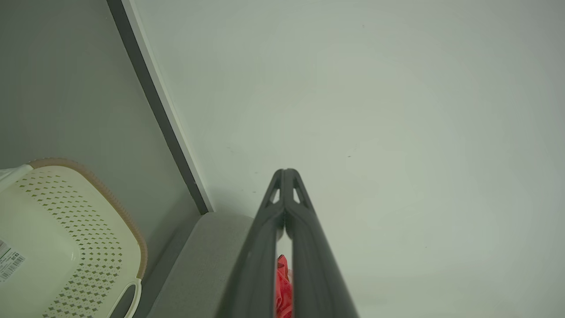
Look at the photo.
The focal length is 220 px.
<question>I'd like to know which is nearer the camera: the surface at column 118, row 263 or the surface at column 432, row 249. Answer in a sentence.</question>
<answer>Pretty sure it's the surface at column 118, row 263.</answer>
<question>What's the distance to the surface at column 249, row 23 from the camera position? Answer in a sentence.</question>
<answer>It's roughly 49.1 centimeters from the lens.</answer>
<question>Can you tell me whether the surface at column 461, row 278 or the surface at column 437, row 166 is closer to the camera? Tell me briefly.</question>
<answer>The surface at column 437, row 166, it seems.</answer>
